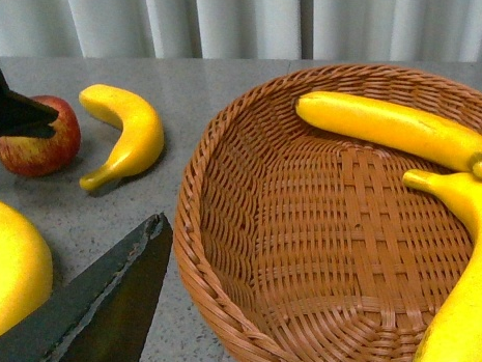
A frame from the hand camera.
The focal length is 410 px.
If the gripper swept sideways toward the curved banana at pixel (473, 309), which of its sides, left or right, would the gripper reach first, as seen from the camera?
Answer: Left.
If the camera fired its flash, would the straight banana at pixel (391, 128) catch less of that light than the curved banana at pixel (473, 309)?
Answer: Yes.
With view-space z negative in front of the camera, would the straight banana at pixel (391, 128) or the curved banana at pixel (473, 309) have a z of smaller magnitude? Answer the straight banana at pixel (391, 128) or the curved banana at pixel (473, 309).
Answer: The curved banana.
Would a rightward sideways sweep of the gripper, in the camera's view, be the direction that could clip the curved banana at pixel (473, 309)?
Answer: Yes.
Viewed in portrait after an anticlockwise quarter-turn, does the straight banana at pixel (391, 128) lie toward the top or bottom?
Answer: Top.
